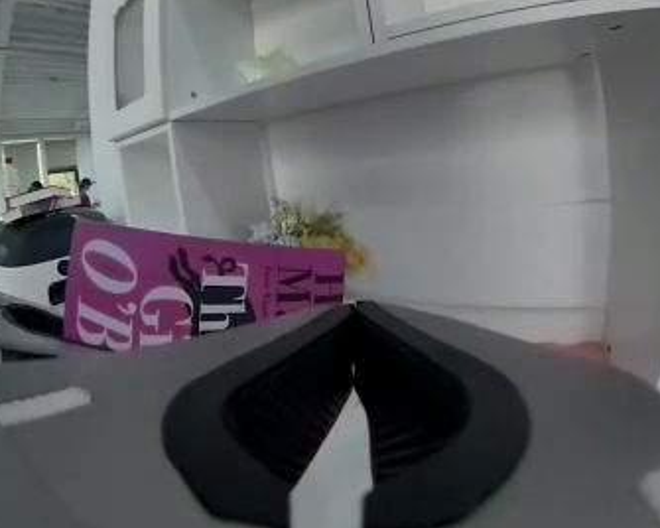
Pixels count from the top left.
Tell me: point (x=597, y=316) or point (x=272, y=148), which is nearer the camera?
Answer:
point (x=597, y=316)
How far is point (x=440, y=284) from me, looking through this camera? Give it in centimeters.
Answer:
55.7 centimetres
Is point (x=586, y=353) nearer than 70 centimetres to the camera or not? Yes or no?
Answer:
yes
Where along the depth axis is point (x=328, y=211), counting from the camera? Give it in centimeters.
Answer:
63.0 centimetres
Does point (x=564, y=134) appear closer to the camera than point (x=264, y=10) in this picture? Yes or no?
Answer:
yes
